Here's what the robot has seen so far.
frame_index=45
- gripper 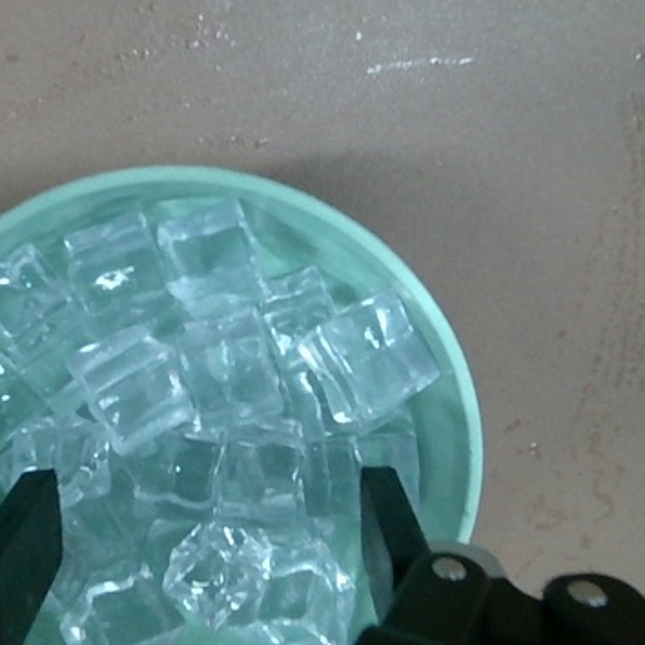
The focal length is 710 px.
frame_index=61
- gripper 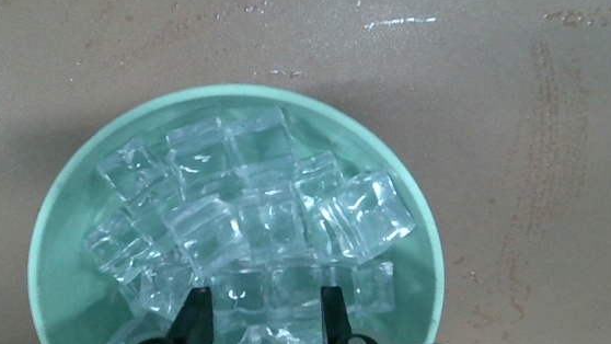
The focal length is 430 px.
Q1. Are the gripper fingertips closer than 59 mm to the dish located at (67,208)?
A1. no

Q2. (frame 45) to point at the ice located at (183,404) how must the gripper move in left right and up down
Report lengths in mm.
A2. Centering the claw on the ice located at (183,404) means moving it 6 mm left and 20 mm up.

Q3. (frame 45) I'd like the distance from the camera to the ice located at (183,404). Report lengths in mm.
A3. The camera is separated from the ice located at (183,404) by 168 mm.

